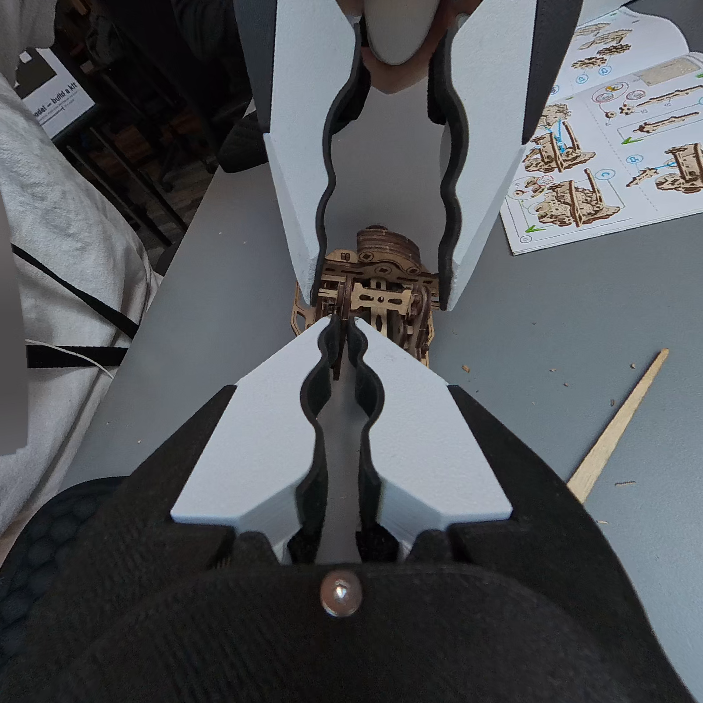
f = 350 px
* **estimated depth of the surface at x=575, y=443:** 6 inches.
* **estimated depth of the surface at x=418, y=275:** 6 inches.
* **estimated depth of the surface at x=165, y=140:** 113 inches.
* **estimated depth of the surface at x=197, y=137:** 106 inches.
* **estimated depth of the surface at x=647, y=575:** 5 inches.
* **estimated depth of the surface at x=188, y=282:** 13 inches.
